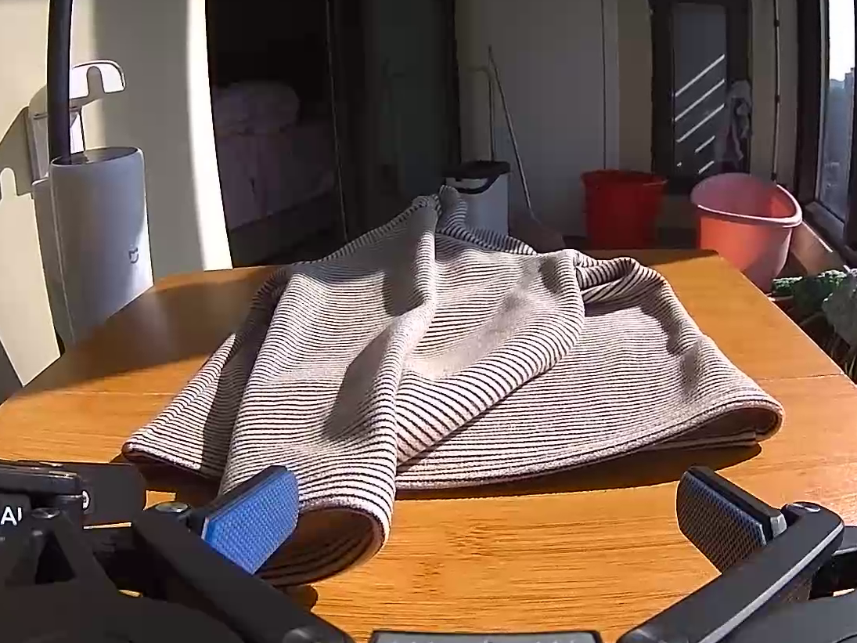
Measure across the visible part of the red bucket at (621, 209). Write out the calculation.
Physical size ≈ 30.7 cm
Edge pixels: (584, 209), (660, 209)
Size in pixels = 660 - 584 = 76 px
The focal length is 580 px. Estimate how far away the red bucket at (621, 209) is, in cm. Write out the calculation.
Depth = focal length · physical size / size in pixels = 580 · 30.7 / 76 = 234.3 cm
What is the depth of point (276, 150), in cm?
219.6
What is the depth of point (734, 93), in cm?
222.8
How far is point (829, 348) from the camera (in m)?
1.443
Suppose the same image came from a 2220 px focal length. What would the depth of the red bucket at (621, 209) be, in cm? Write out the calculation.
Depth = focal length · physical size / size in pixels = 2220 · 30.7 / 76 = 896.8 cm
